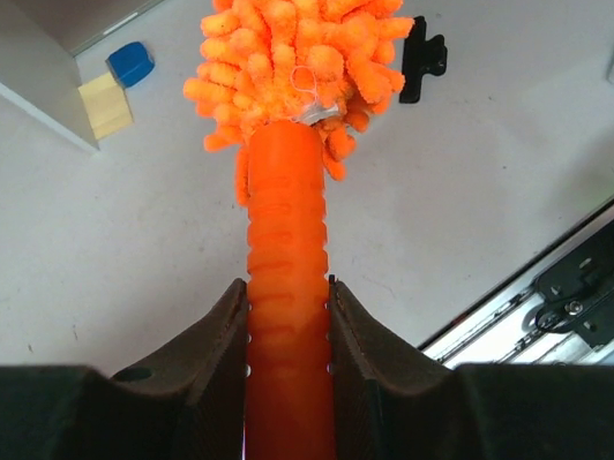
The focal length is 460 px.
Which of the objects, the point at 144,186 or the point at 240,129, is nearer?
the point at 240,129

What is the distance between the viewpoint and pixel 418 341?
401 millimetres

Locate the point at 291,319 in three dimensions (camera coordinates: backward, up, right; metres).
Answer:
(-0.127, -0.025, -0.004)

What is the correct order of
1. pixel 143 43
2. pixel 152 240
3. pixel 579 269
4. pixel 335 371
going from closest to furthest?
pixel 335 371 < pixel 579 269 < pixel 152 240 < pixel 143 43

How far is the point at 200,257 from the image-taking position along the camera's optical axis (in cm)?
46.5

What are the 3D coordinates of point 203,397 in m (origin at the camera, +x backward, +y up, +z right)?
(-0.062, -0.023, -0.014)

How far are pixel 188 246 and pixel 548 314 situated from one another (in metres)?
0.342

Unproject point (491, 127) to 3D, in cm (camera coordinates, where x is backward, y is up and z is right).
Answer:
(-44.0, 9.9, 17.7)

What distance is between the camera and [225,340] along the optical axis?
0.093 meters

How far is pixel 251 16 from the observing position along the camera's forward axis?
0.142 metres

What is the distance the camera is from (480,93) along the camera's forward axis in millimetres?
452

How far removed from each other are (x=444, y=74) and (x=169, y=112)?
307 mm

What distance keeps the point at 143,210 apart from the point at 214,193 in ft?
0.274

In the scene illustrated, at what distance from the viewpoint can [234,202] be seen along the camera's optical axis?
0.474 metres

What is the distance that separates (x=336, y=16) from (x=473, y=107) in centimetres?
34.8

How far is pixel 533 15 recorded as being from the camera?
46.4cm

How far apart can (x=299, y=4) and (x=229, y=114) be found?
0.041 m

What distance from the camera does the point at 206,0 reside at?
558mm

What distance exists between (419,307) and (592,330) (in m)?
0.137

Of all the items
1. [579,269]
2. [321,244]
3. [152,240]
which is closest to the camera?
[321,244]

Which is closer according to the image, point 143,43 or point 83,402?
point 83,402

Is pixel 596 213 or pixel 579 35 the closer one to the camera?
pixel 596 213

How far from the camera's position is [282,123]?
14.5cm
